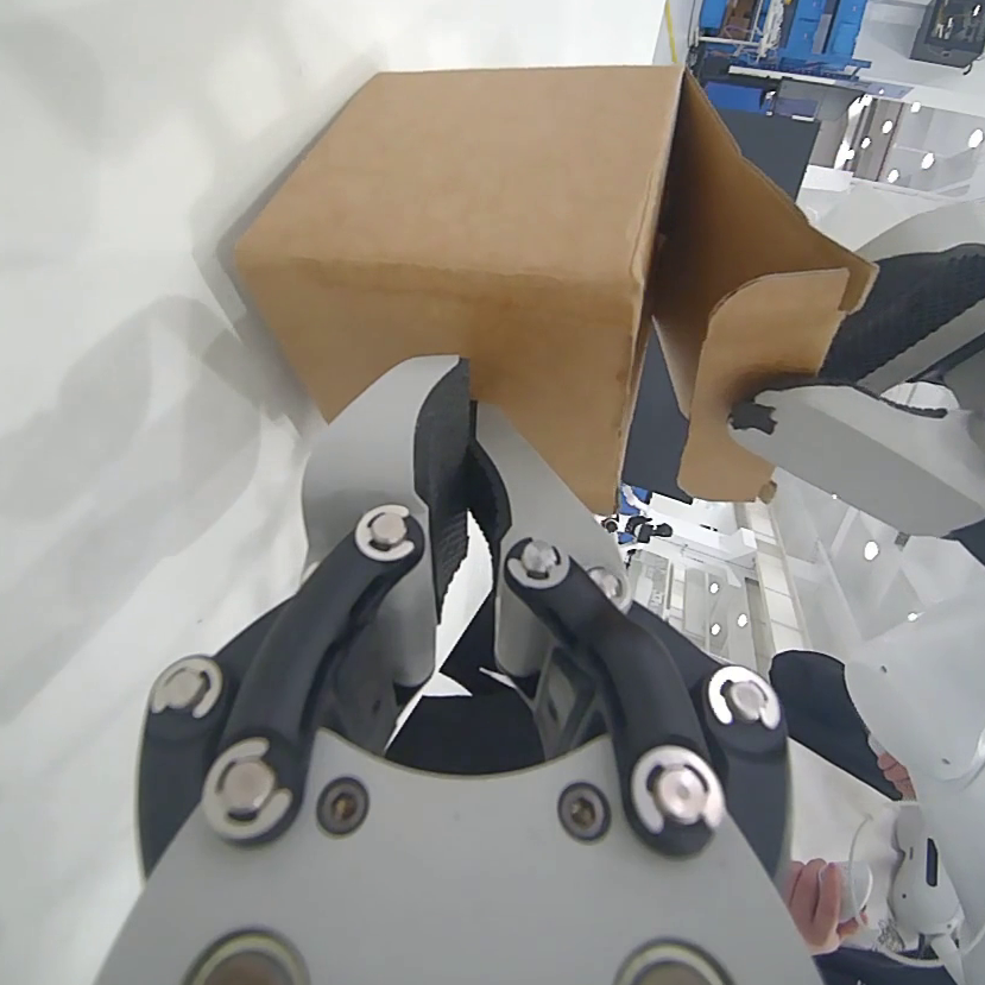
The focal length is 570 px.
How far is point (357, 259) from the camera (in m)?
0.113
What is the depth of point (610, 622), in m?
0.078
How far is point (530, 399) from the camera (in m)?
0.126
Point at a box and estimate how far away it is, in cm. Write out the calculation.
Pixel: (504, 219)
Opposite edges: (294, 170), (823, 353)
Apparent span = √((823 − 294)² + (353 − 170)²) = 560 px
Actual span ≈ 11.6 cm
Depth = focal length × actual span / apparent span = 570 × 11.6 / 560 = 11.8 cm
